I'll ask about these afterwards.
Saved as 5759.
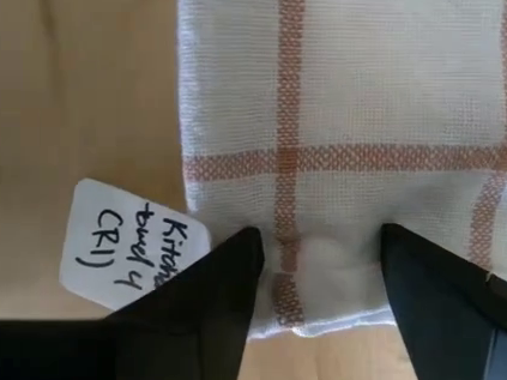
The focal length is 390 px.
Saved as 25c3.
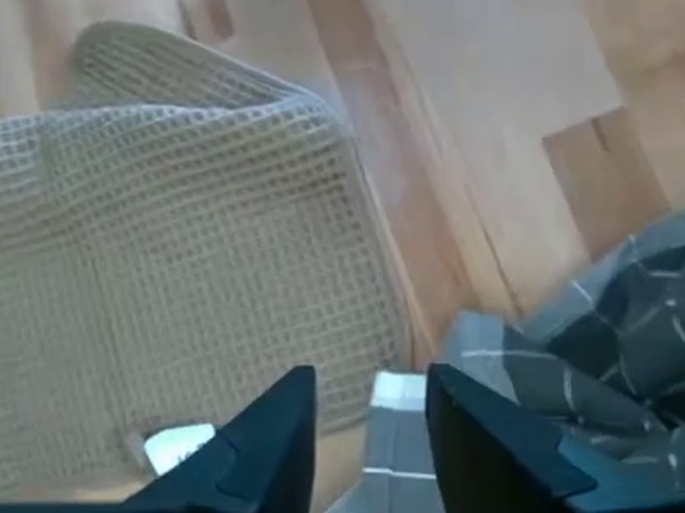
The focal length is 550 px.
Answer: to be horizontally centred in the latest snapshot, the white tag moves right.
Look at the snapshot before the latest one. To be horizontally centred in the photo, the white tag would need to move right.
